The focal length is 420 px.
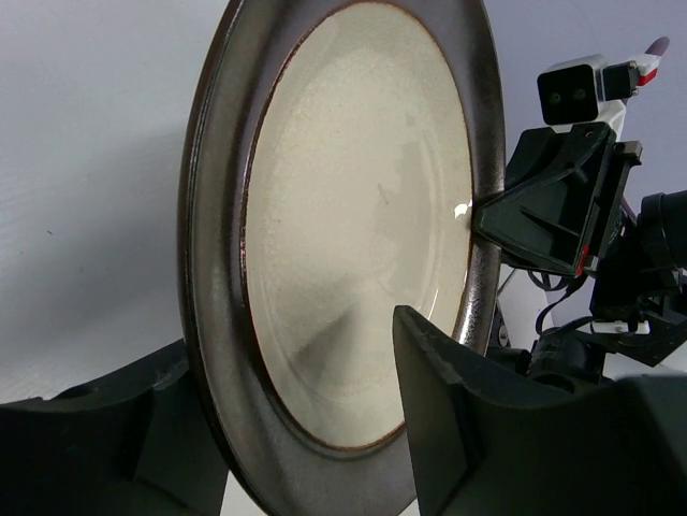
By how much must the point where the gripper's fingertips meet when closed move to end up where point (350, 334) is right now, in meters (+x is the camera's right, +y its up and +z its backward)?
(0.010, -0.010, -0.011)

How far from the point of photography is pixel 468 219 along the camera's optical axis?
0.792 feet

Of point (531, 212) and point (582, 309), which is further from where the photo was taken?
point (582, 309)

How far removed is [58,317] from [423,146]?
207mm

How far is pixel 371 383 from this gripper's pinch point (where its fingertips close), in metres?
0.04

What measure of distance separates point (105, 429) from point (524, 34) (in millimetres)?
727

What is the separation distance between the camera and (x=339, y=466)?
14.4cm

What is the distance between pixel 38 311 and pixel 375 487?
0.19 m

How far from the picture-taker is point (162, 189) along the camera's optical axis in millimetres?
265

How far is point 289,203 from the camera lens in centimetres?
12.9

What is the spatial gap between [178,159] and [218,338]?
0.719ft

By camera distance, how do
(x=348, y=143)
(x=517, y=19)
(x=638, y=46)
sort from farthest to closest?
(x=517, y=19), (x=638, y=46), (x=348, y=143)

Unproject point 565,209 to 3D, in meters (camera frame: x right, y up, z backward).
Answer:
(0.146, 0.036, -0.270)

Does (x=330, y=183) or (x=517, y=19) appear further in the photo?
(x=517, y=19)

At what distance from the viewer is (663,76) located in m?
0.54

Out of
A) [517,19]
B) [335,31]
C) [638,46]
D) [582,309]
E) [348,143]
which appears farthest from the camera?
[582,309]

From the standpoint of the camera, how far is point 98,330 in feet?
0.76

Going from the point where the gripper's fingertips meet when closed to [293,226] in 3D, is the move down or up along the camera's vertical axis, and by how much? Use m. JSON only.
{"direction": "up", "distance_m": 0.029}

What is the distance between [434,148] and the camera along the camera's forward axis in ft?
0.67

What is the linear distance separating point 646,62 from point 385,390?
29.8 cm

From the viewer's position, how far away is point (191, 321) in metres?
0.08

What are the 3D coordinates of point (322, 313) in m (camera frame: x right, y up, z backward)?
(-0.006, -0.017, -0.148)

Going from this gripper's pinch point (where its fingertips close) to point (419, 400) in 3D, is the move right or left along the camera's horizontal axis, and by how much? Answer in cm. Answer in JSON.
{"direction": "right", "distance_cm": 2.5}

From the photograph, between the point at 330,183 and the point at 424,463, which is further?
the point at 330,183

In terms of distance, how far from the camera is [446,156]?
21.3cm

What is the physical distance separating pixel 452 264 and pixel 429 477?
0.16 m

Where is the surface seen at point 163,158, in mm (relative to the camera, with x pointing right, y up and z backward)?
(-113, 68, -268)
